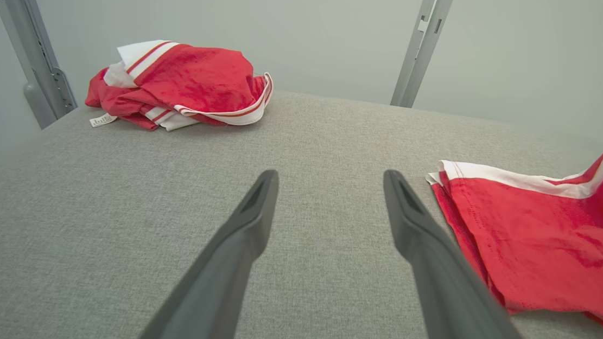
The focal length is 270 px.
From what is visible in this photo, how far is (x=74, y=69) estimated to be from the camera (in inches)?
29.77

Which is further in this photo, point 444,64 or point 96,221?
point 444,64

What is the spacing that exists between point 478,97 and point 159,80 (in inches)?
33.85

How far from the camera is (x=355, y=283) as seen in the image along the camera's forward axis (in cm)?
20.3

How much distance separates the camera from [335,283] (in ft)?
0.661

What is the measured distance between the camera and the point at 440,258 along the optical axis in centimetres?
6.6

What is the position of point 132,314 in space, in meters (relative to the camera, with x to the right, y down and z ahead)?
(-0.110, 0.095, 0.177)

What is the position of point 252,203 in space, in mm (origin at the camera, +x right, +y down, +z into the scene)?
(-16, 11, 90)

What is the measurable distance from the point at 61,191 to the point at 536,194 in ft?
1.545

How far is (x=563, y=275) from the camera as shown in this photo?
198mm

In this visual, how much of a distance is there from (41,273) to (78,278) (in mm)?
27

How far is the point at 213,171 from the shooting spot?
0.912ft

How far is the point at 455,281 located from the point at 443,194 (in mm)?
243

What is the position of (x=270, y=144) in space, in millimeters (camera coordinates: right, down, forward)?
(-38, -30, 323)

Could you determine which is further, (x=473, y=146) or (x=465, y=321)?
(x=473, y=146)

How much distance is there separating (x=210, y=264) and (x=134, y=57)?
0.325 m

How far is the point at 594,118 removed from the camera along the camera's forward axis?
2.600ft

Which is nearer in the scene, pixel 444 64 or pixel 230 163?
pixel 230 163

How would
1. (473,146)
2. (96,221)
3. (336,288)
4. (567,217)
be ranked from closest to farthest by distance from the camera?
(336,288) < (96,221) < (567,217) < (473,146)

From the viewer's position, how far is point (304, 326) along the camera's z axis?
0.181 metres

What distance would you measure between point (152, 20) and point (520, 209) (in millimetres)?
846

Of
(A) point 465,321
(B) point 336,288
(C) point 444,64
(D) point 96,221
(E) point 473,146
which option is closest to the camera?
(A) point 465,321

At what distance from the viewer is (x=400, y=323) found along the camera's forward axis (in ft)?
0.611
